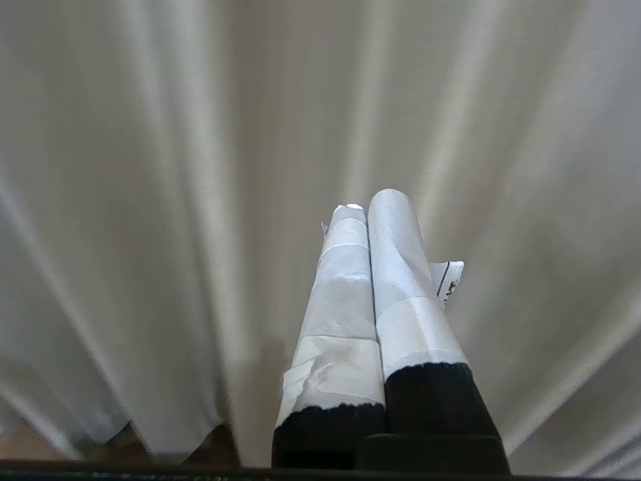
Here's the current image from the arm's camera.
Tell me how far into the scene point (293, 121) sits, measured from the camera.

Looks like 499 millimetres.

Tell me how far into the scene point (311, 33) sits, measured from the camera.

Looks like 414 millimetres.

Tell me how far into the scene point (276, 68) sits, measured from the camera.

Looks like 459 millimetres.

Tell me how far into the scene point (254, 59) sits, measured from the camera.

Looks like 458 millimetres.

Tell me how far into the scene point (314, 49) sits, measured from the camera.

Looks like 425 millimetres.

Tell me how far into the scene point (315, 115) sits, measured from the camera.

Looks like 482 millimetres.

